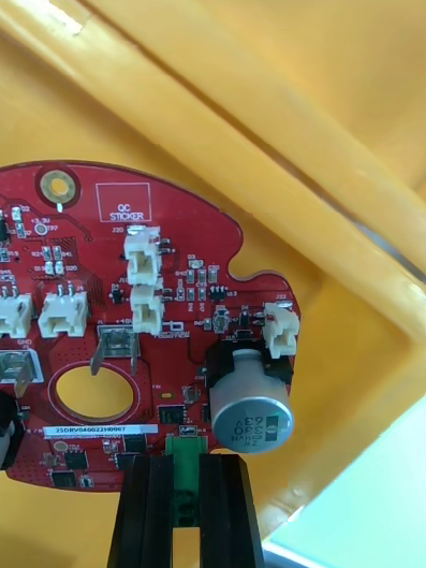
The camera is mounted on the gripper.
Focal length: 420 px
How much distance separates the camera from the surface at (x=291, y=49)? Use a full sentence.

The camera depth at the surface at (x=291, y=49) is 158 millimetres.

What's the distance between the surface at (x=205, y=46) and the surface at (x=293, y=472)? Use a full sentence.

The distance from the surface at (x=205, y=46) to the surface at (x=293, y=472) is 140 millimetres.

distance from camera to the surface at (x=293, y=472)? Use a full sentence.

The range from the camera to the surface at (x=293, y=472) is 154 millimetres.

